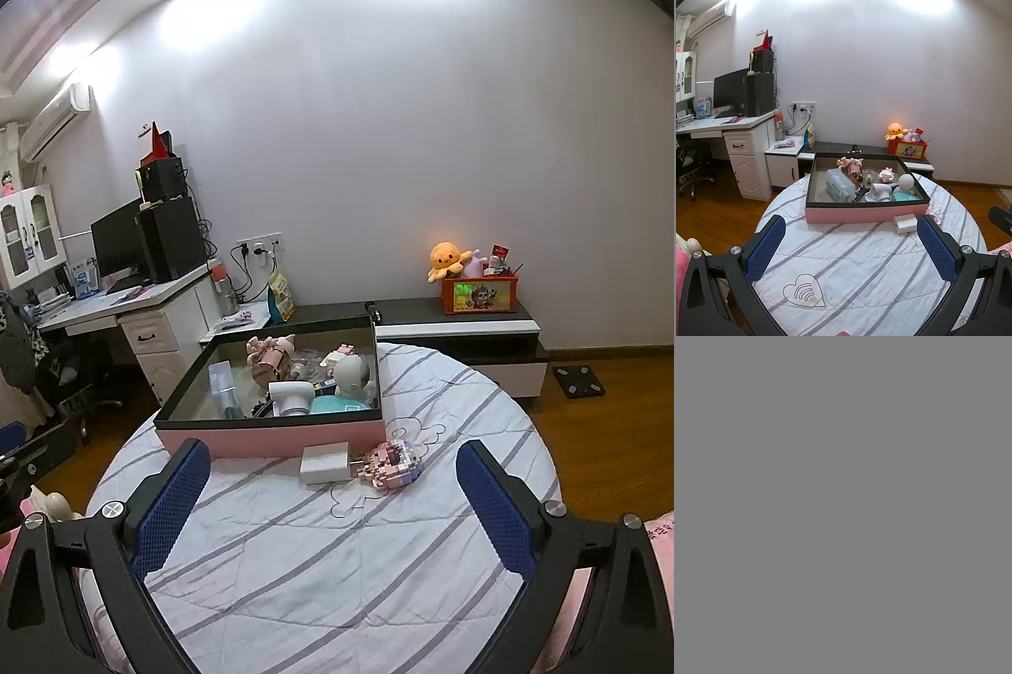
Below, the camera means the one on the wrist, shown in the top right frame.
Query: Which is the more faraway one, the pink toy seen at (850,165) or the white striped quilt seen at (853,261)?
Result: pink toy
Query: Which is the more faraway one, the white desk seen at (724,127) or the small white box seen at (905,223)?
Result: white desk
Query: Which is the more faraway one, the spot at pixel (804,237) or the spot at pixel (828,135)?
Result: spot at pixel (828,135)
Query: Which is the more faraway one, the spot at pixel (940,237) or the spot at pixel (905,42)?
Result: spot at pixel (905,42)
Query: Which is the more faraway one, the spot at pixel (950,161) or the spot at pixel (947,64)?
Result: spot at pixel (950,161)
